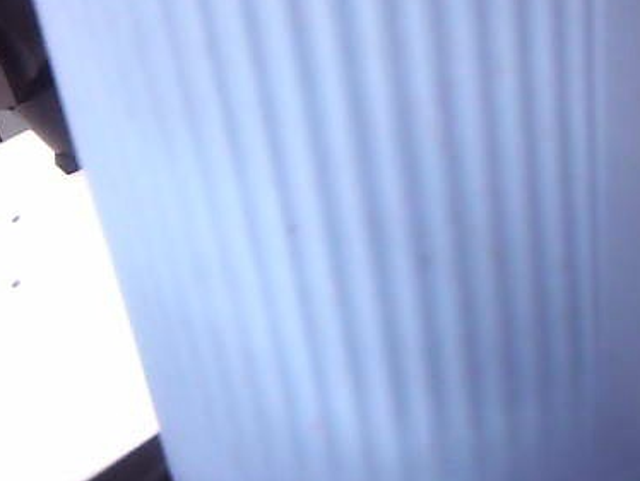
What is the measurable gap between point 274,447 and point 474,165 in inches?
1.30

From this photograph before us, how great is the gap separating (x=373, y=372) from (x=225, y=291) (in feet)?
0.049

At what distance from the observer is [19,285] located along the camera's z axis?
464mm

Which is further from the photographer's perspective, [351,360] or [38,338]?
[38,338]

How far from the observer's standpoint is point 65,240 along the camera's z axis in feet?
1.536

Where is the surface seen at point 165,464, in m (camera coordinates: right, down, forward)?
(-0.020, 0.029, 0.103)

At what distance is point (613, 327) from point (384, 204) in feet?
0.087

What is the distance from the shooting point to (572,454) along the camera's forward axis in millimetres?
73

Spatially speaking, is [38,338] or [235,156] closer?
[235,156]

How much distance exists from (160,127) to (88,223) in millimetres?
420

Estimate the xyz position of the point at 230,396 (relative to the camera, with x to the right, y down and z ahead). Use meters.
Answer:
(-0.008, 0.015, 0.075)

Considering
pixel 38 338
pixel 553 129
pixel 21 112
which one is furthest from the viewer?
pixel 21 112

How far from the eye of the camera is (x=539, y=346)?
0.223 ft

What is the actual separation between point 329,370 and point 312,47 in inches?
1.10

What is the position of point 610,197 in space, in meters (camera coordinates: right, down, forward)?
(0.026, -0.004, 0.066)

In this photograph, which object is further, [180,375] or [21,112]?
[21,112]

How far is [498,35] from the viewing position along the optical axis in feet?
0.192

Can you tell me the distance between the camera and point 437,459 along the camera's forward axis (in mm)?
71

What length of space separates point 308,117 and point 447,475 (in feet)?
0.116

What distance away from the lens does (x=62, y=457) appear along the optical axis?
1.262 ft

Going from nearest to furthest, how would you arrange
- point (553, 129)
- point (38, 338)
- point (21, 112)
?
point (553, 129), point (38, 338), point (21, 112)

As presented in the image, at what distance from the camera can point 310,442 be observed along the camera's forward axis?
73 mm

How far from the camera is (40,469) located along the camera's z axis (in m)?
0.387
